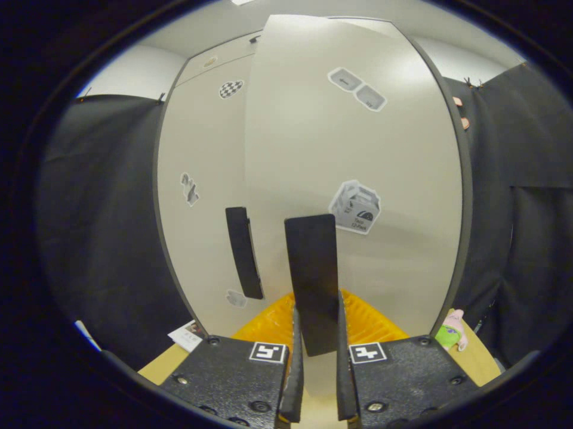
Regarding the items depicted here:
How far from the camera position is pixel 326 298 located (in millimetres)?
116

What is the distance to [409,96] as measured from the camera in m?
0.141

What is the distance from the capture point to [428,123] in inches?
5.76

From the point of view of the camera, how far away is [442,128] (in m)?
0.146

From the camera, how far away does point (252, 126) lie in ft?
0.496

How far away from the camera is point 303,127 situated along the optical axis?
14.5 centimetres

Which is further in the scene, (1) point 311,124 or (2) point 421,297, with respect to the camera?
(2) point 421,297

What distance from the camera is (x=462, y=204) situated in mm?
162

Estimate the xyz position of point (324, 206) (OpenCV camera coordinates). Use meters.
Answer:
(0.031, -0.008, 0.156)

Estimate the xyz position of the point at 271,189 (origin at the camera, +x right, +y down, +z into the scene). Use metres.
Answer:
(-0.012, -0.024, 0.156)

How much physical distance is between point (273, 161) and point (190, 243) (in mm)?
251

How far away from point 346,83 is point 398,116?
2.60 inches

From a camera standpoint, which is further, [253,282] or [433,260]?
[253,282]

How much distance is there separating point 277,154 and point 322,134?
41 millimetres

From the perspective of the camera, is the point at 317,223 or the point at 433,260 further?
the point at 433,260

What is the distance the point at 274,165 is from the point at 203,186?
0.587ft

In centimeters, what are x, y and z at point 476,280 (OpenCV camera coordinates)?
(96.0, 39.8, 55.5)

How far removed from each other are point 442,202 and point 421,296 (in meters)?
0.147

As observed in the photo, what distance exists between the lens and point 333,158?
151 millimetres

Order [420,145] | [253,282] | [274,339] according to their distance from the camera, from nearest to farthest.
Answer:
1. [274,339]
2. [420,145]
3. [253,282]

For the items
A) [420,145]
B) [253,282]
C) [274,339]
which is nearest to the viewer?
[274,339]

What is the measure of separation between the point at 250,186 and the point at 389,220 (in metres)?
0.136

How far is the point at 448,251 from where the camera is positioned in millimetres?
174
